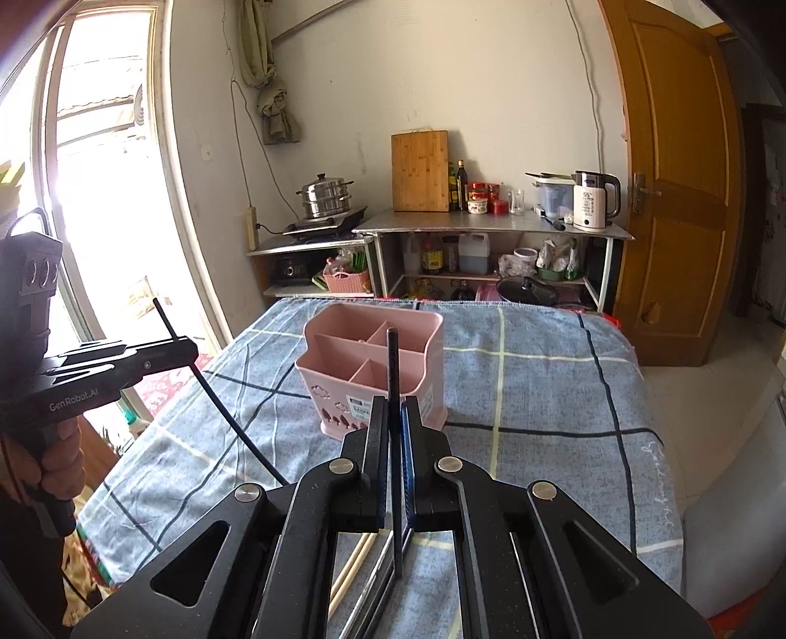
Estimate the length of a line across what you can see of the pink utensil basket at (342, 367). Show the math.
Physical span ≈ 14.9 cm
Edges: (300, 373), (443, 366)
Apparent span = sqrt((443 - 300)^2 + (373 - 366)^2) = 143 px
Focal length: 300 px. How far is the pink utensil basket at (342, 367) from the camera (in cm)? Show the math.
Depth = focal length * physical span / apparent span = 300 * 14.9 / 143 = 31.3 cm
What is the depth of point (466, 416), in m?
0.36
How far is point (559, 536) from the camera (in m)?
0.05
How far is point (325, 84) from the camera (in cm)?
127.7
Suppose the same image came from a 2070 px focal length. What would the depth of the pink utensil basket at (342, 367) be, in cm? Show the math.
Depth = focal length * physical span / apparent span = 2070 * 14.9 / 143 = 215.7 cm
